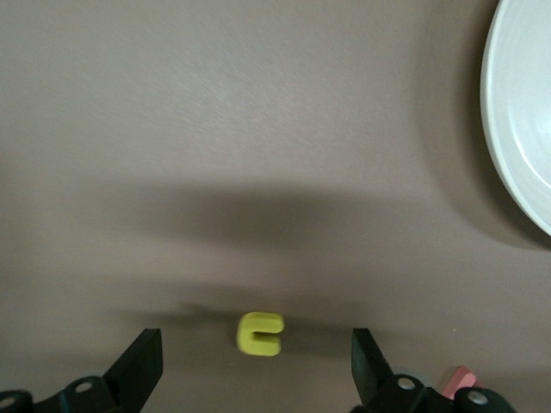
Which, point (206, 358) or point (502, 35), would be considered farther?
point (206, 358)

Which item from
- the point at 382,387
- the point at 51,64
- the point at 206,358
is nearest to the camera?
the point at 382,387

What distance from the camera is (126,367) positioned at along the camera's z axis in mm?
117

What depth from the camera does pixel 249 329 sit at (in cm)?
19.2

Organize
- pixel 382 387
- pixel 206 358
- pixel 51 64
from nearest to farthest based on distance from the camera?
pixel 382 387 < pixel 51 64 < pixel 206 358

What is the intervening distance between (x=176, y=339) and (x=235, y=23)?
0.177 metres

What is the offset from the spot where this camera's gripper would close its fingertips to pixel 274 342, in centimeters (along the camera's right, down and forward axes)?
(0.8, 1.6, 3.1)

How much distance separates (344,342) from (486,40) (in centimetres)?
18.3

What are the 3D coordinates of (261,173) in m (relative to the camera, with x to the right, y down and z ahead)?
(-0.009, -0.020, 0.182)

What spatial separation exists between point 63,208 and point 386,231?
0.589 feet

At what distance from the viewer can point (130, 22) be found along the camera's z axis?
16.5 cm

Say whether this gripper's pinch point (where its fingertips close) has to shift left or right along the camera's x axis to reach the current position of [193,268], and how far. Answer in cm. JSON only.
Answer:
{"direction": "left", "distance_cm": 3.8}

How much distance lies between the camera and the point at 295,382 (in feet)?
0.674

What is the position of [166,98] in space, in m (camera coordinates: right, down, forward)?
(-0.058, -0.058, 0.172)

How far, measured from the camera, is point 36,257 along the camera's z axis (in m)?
0.181

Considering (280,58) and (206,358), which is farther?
(206,358)

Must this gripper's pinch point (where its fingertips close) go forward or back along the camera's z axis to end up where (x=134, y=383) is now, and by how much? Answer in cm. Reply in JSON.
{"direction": "back", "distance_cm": 4.2}

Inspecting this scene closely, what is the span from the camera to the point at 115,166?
176 millimetres

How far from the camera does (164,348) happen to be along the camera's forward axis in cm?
19.5

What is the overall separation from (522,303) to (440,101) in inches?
5.36

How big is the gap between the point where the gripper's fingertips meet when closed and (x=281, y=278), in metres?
0.039

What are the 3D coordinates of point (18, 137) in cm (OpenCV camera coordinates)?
(-13.4, -3.8, 17.0)

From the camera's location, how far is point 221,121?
0.577 feet

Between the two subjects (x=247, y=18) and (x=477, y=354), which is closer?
(x=247, y=18)

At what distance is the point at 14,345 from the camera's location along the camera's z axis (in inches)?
7.43

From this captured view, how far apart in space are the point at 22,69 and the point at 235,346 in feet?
0.609

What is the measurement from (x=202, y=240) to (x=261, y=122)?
72mm
